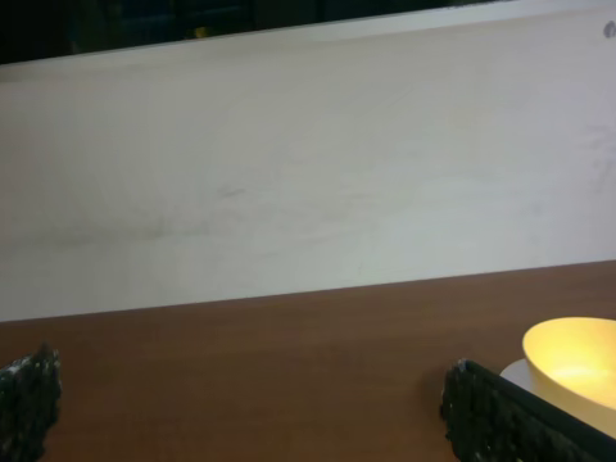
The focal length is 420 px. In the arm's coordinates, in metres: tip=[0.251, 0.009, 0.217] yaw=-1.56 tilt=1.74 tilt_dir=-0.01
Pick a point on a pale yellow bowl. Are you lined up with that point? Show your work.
Pale yellow bowl: pixel (598, 358)
Where the gripper would land, going straight down: below the picture
Offset right in the picture ≈ 0.265 m
Offset up in the picture ≈ 0.220 m
Picture right, in the arm's axes = (cos(yaw), sin(yaw)) = (cos(-1.56), sin(-1.56)) = (0.011, -1.000)
Picture up, in the arm's axes = (-sin(yaw), cos(yaw)) = (1.000, 0.011)
Move = offset right × picture right + offset up × picture up = 0.265 × (0.011, -1.000) + 0.220 × (1.000, 0.011) = (0.223, -0.263) m
Target = tip + move = (0.251, 0.009) + (0.223, -0.263) = (0.474, -0.254) m
Length of the move = √(0.223² + (-0.263)²) = 0.345 m
Lined up (within 0.02 m)? 0.345 ≥ 0.02, so no
